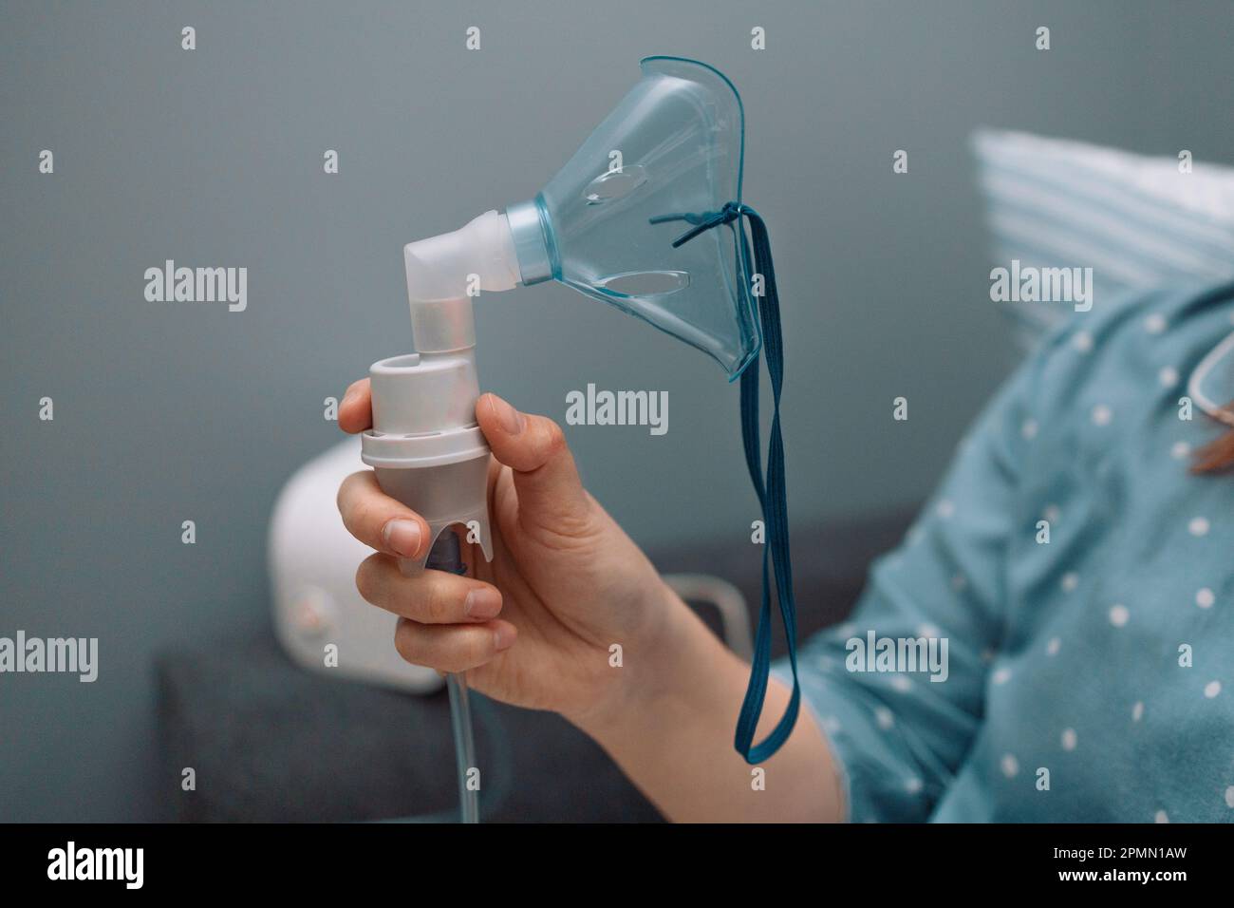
Q1. Could a parallel gripper set to 0.1 m close around the transparent plastic mask at (654, 183)?
A1. yes

Q2. Could a parallel gripper set to 0.02 m close around the clear plastic tubing at (459, 690)?
A2. yes

Q3. How long is it, the elbow connector at (457, 279)?
A3. around 0.057 m

Q4. Which is nearer to the camera, would you say: the clear plastic tubing at (459, 690) or the pajama sleeve at (938, 605)?
A4. the clear plastic tubing

